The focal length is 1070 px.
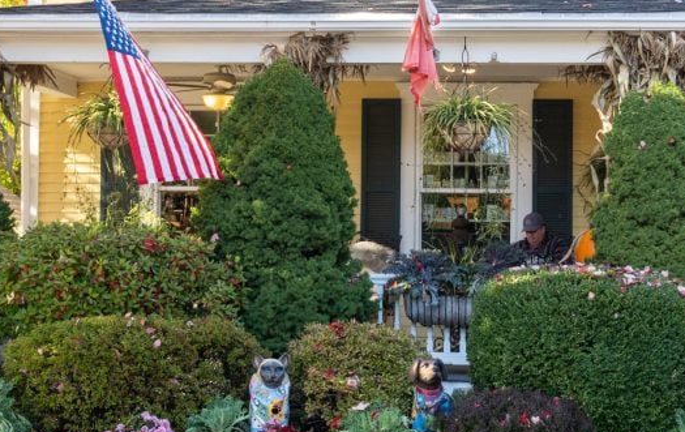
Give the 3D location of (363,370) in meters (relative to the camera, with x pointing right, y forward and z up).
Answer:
(0.14, 7.26, -1.03)

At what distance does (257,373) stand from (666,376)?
2658 mm

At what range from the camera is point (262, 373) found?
7082mm

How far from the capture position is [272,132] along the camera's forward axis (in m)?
8.32

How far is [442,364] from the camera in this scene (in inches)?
329

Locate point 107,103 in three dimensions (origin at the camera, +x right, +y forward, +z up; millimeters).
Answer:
(-2133, 9770, 1022)

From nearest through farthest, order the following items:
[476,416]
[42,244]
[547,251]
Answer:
[476,416], [42,244], [547,251]

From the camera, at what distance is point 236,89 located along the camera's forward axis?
9467 millimetres

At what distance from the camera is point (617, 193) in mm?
8145

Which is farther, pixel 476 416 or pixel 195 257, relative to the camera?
pixel 195 257

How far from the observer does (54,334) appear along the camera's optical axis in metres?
7.35

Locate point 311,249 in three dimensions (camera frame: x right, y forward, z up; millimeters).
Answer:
(-243, 8393, -262)

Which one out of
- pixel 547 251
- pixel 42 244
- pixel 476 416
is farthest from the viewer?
pixel 547 251

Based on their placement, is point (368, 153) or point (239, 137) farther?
point (368, 153)

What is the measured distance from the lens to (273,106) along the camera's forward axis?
8367mm

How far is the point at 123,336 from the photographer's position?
7.29 metres

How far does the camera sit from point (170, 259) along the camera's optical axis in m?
8.02

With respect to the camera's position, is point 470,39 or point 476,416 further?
point 470,39

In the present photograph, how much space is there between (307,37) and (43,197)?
3.98m

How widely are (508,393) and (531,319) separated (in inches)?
22.4

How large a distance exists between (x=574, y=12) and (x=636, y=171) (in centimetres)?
143

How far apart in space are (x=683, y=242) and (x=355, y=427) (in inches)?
114

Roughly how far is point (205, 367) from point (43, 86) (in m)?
4.30
